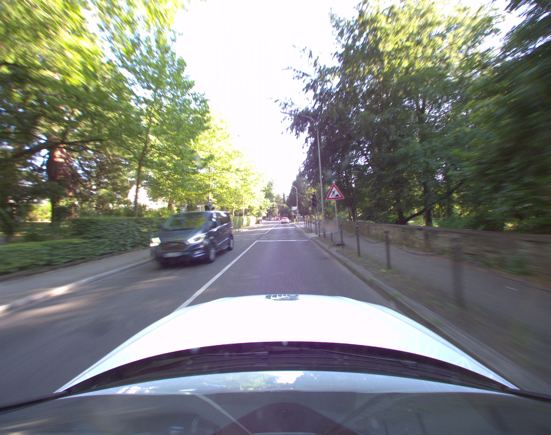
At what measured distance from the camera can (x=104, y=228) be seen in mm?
8720

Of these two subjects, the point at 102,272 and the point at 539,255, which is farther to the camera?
the point at 102,272

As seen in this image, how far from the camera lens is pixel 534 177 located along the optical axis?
471 cm

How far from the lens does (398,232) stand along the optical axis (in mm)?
8867

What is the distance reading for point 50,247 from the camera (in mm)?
6818

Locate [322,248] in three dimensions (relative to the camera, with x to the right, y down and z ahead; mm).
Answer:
(2086, 1570, 10057)

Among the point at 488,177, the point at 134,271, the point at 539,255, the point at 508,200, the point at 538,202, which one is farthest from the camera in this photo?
the point at 134,271

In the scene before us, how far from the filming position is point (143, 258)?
351 inches

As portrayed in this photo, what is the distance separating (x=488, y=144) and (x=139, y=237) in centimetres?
1456

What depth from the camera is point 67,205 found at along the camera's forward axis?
20.3 meters

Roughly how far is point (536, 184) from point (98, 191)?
93.4 feet

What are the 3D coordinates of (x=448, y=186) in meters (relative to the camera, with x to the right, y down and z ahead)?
(8.00, -1.41, 9.76)

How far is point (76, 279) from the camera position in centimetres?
593

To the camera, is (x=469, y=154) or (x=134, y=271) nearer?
(x=469, y=154)

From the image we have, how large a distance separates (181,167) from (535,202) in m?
14.4

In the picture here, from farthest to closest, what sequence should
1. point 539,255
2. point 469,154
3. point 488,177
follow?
point 469,154, point 488,177, point 539,255

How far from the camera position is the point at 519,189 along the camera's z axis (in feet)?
16.5

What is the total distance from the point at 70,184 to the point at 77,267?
19.9 metres

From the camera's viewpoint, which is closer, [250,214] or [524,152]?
[524,152]

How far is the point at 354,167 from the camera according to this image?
1267 cm

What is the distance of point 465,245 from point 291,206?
235 feet

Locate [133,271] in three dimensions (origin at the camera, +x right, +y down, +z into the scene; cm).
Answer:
(-514, 191, 727)

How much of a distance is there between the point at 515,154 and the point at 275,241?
10.8m
